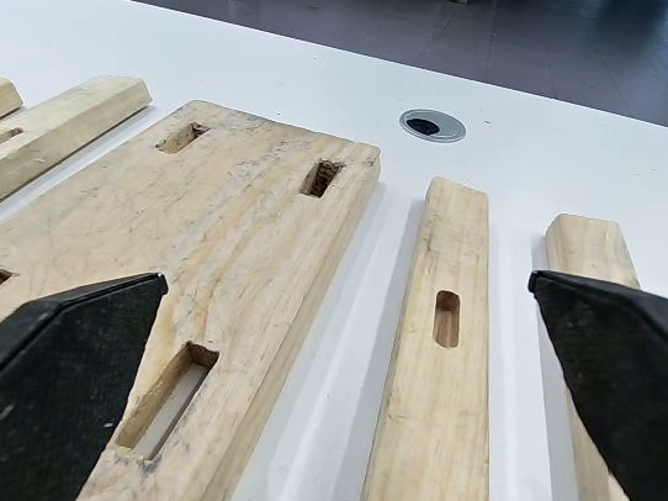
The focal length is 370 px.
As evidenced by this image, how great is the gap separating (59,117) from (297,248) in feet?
0.641

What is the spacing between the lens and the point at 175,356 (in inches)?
5.26

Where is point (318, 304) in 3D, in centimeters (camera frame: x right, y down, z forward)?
(-0.7, 2.5, 17.7)

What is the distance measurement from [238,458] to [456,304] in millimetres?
109

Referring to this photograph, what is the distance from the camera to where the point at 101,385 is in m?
0.073

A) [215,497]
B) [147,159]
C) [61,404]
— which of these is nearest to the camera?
[61,404]

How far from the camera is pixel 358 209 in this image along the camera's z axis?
21.9cm

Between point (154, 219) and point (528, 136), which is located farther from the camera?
point (528, 136)

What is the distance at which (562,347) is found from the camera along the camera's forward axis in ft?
0.257

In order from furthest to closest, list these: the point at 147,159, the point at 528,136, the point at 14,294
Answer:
the point at 528,136
the point at 147,159
the point at 14,294

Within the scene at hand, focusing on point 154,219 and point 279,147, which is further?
point 279,147

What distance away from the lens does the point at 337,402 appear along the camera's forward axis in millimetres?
152

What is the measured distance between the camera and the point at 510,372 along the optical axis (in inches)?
6.67

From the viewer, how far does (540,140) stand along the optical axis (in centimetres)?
33.7

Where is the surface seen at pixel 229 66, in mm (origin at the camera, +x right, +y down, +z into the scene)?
(-104, -185, 387)

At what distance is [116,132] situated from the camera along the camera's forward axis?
279mm

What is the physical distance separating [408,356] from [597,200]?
228mm

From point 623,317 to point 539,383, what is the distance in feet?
0.406

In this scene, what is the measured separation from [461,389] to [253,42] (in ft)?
1.453

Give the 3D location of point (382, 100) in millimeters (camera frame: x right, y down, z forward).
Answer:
(48, -146, 366)

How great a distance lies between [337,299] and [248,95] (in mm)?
240

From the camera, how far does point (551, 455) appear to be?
0.470 ft

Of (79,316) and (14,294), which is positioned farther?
(14,294)
